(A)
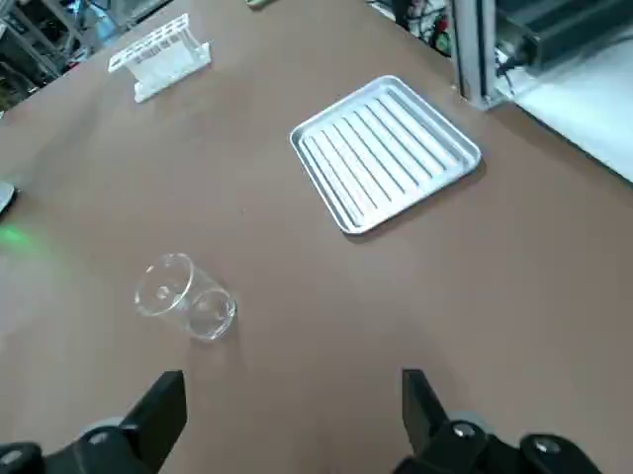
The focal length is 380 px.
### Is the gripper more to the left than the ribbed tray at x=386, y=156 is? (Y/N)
Y

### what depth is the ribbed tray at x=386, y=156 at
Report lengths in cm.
53.8 cm

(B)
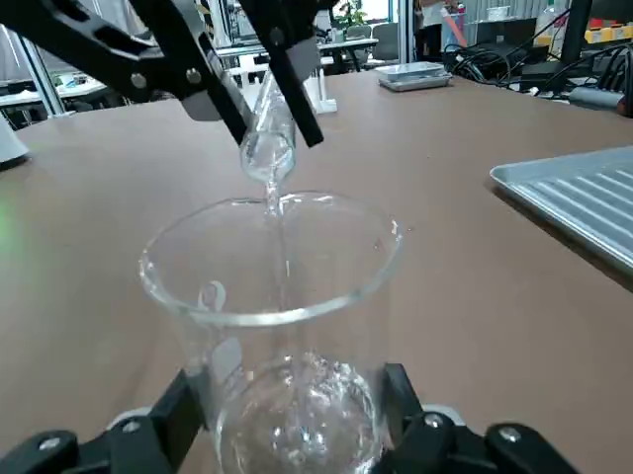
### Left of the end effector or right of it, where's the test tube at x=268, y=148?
left

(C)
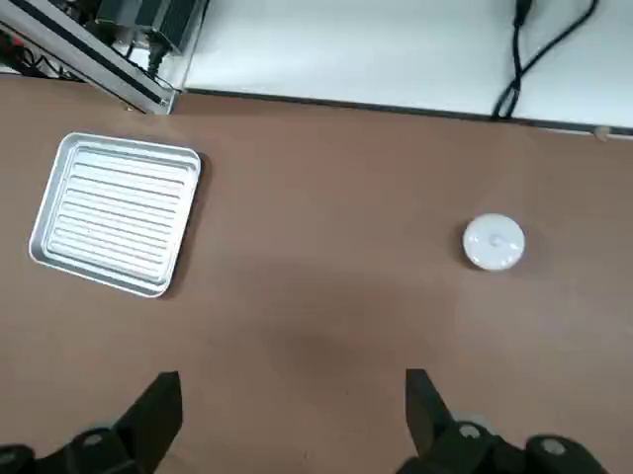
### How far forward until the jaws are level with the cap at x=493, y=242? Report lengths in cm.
19.1 cm

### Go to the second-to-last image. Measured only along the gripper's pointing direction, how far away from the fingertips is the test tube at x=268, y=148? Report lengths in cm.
3.0 cm

